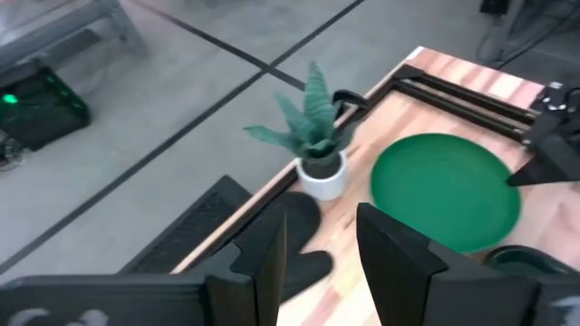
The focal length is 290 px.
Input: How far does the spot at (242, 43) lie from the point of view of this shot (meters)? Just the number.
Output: 2.64
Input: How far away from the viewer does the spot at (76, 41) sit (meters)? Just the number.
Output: 2.94
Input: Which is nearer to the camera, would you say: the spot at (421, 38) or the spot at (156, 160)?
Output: spot at (156, 160)
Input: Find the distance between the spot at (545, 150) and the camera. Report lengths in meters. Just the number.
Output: 0.35
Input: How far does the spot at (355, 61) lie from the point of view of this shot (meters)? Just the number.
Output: 2.22
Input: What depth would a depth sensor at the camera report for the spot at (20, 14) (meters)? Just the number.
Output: 2.44
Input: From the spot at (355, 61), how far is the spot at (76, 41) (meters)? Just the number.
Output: 2.80
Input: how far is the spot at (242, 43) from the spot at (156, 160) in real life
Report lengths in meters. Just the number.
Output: 1.37
